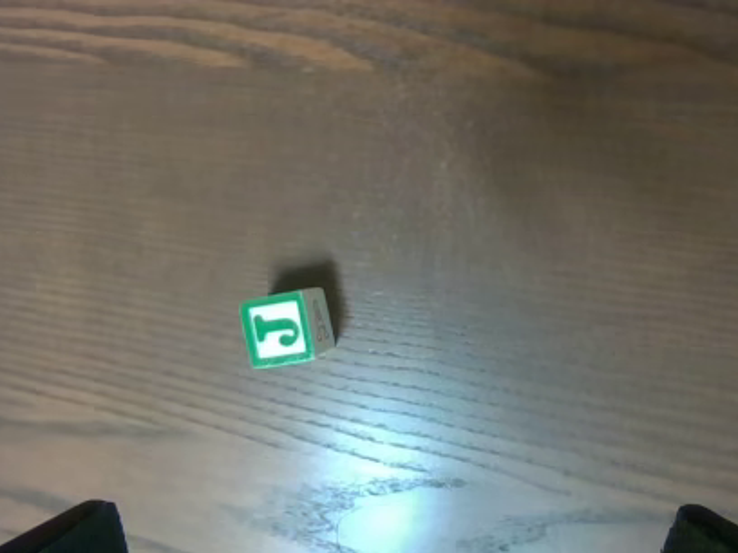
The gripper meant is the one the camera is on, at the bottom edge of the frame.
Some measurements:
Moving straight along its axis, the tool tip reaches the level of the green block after 0.149 m.
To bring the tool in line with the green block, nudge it left.
